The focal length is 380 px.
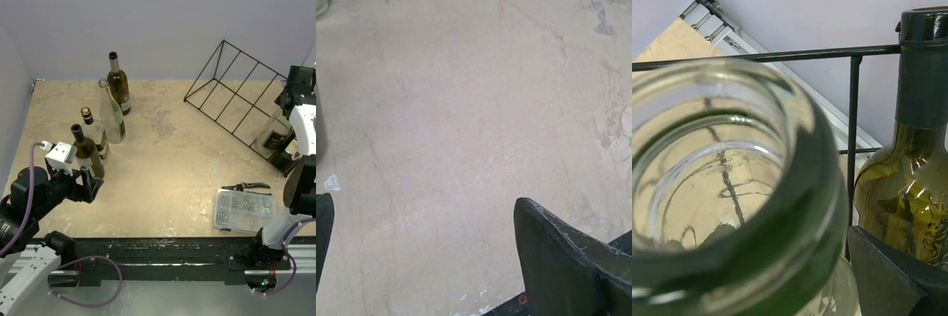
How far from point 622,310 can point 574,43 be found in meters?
0.490

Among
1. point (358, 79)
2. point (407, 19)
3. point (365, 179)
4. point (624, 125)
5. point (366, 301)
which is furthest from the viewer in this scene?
point (624, 125)

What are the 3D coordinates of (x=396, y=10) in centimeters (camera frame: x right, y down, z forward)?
(-9.5, -17.9, 44.3)

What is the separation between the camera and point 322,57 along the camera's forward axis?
1.313ft

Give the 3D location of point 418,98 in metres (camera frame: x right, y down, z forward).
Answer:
(-0.064, -0.067, 0.422)

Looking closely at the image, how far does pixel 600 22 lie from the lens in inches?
21.00

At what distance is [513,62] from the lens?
47.3cm

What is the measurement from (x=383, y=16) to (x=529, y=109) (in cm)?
21.0

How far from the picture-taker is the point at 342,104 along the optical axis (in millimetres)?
394

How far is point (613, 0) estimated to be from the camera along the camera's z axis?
0.552m

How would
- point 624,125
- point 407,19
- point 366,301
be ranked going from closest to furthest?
point 366,301 → point 407,19 → point 624,125

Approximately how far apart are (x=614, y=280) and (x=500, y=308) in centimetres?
34.2

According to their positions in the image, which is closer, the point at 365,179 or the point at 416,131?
the point at 365,179

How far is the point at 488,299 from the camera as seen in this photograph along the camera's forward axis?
388 millimetres

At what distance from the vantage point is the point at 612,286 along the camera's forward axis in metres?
0.070

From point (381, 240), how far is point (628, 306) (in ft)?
1.095

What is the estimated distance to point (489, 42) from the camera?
0.470m

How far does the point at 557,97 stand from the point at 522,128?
6.9cm

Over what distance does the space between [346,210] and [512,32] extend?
301 mm

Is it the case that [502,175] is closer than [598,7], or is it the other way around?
[502,175]

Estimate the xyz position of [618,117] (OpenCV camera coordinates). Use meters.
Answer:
(0.184, -0.053, 0.497)

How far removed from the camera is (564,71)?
492mm

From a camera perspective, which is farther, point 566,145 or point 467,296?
point 566,145
